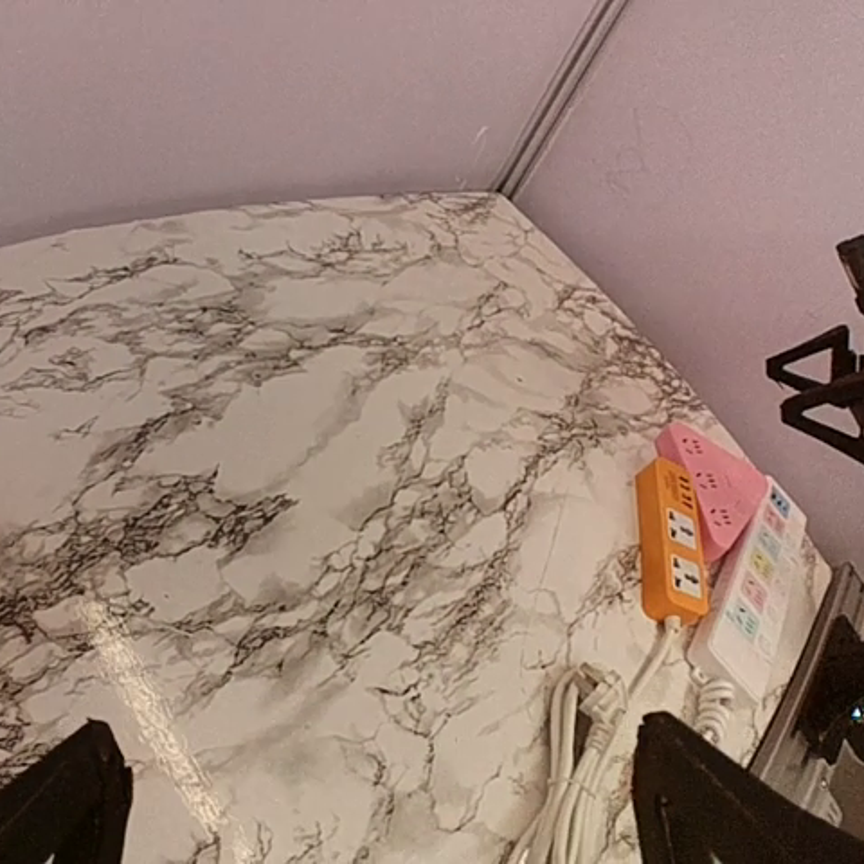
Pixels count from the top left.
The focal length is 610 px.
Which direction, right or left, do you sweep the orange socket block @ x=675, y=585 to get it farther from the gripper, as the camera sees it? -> right
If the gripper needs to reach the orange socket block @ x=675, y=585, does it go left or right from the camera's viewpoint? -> right
